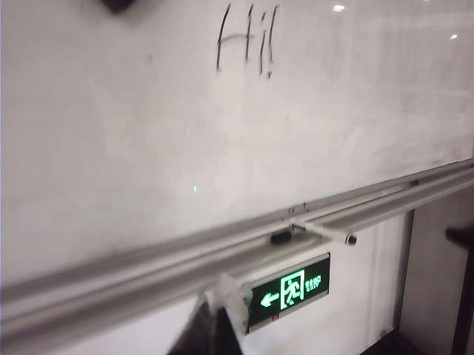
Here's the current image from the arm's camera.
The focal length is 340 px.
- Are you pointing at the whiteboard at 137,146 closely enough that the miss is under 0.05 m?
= no
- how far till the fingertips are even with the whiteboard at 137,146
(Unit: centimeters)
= 29
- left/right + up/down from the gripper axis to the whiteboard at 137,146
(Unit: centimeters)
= left by 11; down by 7
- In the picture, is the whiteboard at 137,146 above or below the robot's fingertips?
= above
